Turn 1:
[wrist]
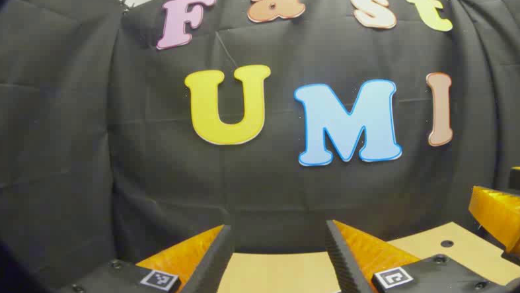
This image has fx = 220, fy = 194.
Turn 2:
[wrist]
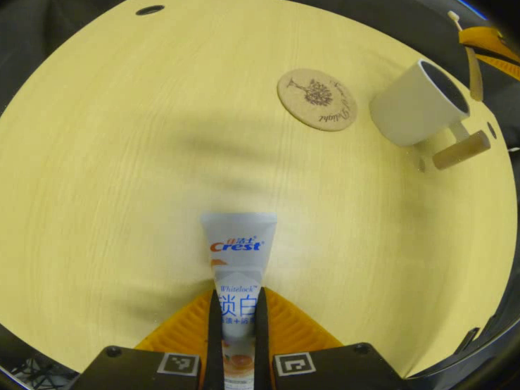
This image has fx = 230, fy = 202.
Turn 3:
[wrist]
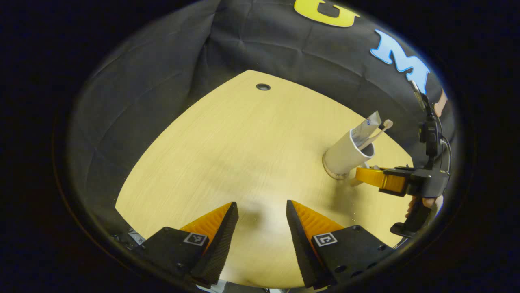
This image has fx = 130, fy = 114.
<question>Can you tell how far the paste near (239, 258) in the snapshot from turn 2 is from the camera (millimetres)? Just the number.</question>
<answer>131</answer>
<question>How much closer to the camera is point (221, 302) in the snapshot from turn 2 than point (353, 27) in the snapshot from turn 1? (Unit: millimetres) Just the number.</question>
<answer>454</answer>
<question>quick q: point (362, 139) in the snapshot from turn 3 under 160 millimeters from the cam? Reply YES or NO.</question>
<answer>NO</answer>
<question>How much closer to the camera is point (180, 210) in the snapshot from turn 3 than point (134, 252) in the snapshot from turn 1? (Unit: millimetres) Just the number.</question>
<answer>568</answer>
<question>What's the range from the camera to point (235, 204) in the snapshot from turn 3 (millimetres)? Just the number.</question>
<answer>133</answer>
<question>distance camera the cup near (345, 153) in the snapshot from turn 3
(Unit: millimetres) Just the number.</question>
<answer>237</answer>
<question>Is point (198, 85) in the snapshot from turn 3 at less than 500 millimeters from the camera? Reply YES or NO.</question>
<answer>NO</answer>
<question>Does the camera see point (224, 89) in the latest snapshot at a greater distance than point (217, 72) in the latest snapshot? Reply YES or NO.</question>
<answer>NO</answer>
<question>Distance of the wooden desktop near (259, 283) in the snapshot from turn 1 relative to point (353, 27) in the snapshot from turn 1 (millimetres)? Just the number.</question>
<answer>990</answer>
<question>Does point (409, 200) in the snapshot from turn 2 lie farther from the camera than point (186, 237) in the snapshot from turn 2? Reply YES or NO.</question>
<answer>YES</answer>
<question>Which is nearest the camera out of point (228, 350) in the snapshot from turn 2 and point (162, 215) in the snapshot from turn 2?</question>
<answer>point (228, 350) in the snapshot from turn 2</answer>
